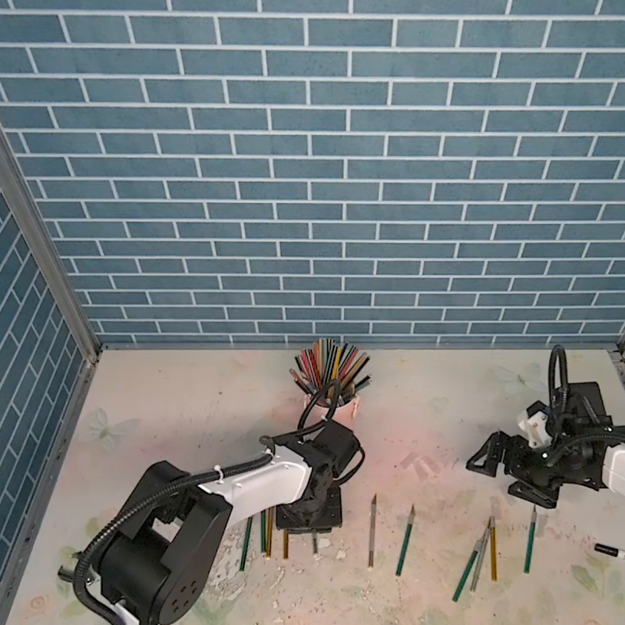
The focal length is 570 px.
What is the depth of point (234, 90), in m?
0.860
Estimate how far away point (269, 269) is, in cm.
111.6
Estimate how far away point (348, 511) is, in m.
0.979
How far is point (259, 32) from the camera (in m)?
0.800
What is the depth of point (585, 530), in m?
0.956
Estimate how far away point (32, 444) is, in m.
1.058
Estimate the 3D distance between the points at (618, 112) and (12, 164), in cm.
98.1
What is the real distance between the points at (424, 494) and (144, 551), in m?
0.590
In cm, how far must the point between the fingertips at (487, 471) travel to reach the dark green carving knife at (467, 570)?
16.2
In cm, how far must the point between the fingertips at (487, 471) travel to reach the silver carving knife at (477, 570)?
16.0
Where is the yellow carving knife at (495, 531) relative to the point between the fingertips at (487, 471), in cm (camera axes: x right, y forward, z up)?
2.3, 3.6, -10.6
